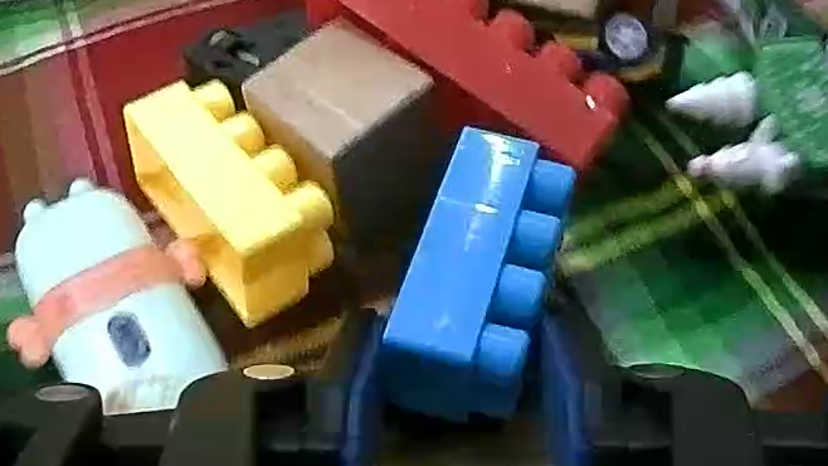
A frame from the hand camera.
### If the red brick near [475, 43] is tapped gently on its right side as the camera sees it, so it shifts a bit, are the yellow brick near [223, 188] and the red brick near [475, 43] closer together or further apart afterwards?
Closer together.

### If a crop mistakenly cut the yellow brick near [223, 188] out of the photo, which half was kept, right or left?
Right.

